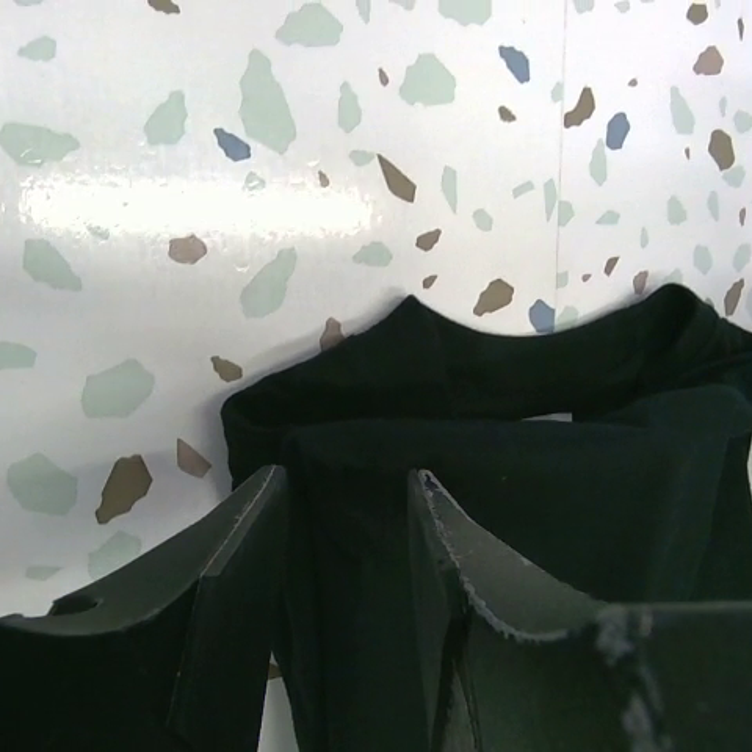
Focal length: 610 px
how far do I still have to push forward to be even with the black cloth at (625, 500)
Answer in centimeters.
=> 4.1
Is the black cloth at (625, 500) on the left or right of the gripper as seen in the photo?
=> right
